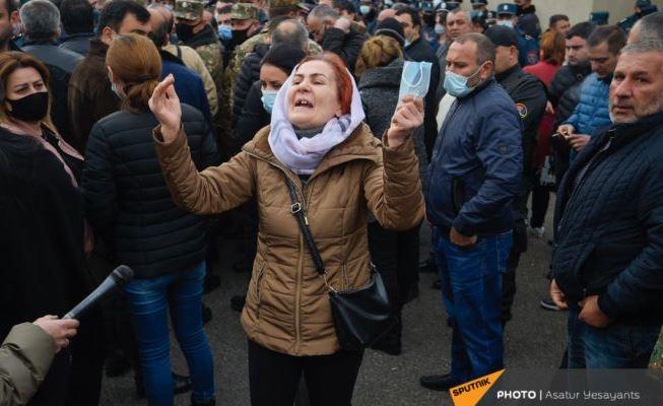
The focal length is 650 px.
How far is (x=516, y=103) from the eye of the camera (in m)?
4.41

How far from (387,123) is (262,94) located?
2.55 feet

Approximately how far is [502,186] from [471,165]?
225 mm

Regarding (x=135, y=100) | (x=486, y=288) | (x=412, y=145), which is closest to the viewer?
(x=412, y=145)

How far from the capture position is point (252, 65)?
456 cm

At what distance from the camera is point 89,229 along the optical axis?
3.02 metres

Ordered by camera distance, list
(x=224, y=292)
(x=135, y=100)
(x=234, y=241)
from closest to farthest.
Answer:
(x=135, y=100) < (x=224, y=292) < (x=234, y=241)

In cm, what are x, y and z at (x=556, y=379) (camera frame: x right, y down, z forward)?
(99, 78, 287)

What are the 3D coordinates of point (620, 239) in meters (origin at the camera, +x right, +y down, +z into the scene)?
(1.06, 0.13, 2.39)

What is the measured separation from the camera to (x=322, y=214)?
2367mm

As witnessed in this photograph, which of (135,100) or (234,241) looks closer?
(135,100)

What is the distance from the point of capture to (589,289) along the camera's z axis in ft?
8.23

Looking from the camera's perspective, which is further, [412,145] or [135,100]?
[135,100]

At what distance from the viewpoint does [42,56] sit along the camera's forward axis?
4152mm

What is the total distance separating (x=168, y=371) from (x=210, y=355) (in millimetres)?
259

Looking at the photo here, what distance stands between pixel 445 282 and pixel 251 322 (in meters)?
1.51

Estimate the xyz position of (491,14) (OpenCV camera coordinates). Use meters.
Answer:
(3.10, -3.64, 12.61)

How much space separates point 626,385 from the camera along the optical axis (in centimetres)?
241

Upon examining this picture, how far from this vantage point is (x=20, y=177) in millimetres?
2291

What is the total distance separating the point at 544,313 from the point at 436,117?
5.67ft

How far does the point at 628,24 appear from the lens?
9.30m

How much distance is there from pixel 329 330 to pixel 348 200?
0.49 metres
